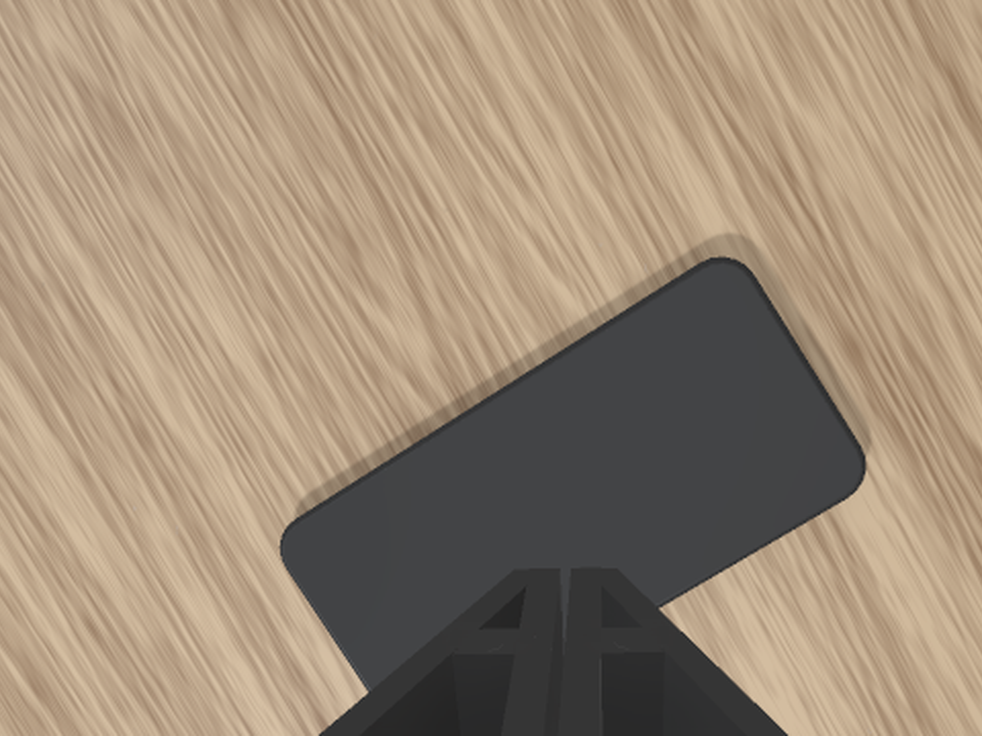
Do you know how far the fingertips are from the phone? 16.0 cm.
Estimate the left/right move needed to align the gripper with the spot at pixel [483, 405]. 3.0 cm to the left.
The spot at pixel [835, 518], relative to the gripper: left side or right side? Right.
